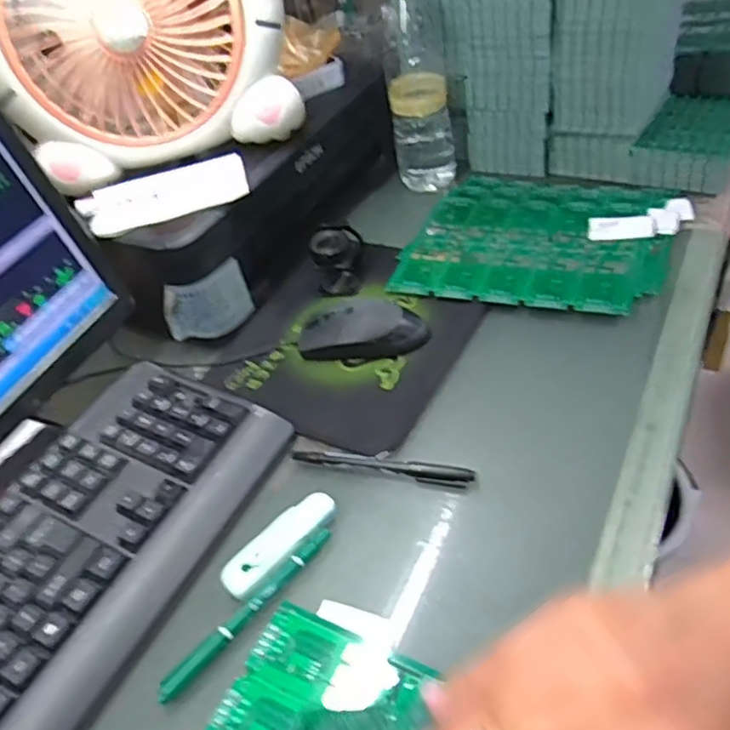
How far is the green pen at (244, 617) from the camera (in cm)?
40.4
